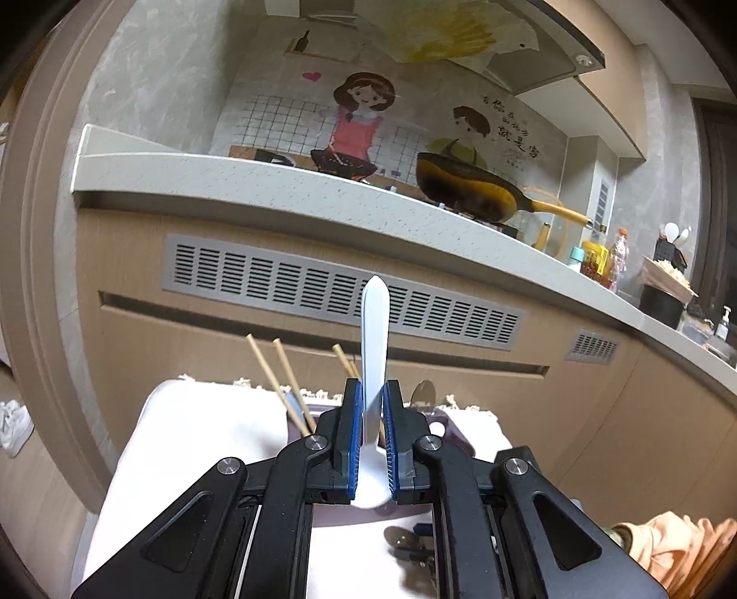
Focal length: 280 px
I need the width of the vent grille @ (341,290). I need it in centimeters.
I'd estimate 8.0 centimeters.
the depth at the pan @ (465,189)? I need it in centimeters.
56.8 centimeters, roughly.
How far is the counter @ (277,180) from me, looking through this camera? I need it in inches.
About 11.4 inches from the camera.
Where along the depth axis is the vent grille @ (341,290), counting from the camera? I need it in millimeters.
380 millimeters or so.
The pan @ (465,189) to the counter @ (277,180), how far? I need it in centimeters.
I'd say 44.2 centimeters.
